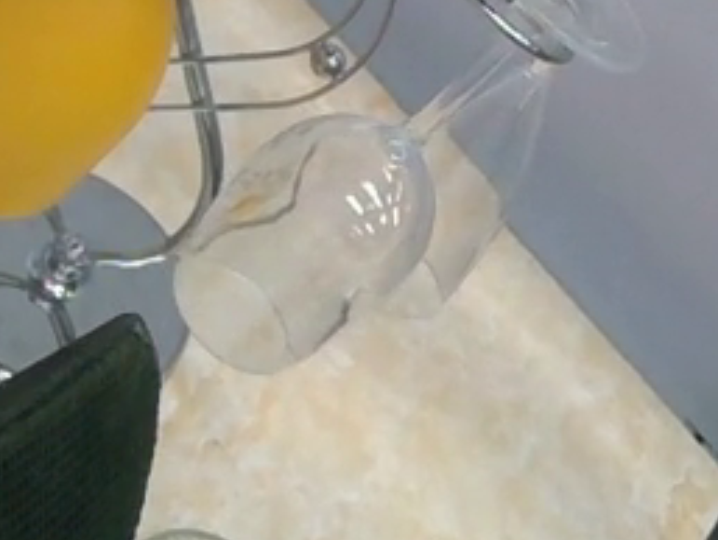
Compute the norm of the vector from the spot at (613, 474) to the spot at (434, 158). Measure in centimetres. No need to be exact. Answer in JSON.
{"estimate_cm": 42}
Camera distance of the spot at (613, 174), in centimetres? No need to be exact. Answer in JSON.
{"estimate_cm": 88}
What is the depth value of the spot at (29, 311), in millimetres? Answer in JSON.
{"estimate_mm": 599}
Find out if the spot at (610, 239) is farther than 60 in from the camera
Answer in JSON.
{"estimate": false}
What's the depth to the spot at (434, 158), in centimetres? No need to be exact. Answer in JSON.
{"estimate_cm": 42}
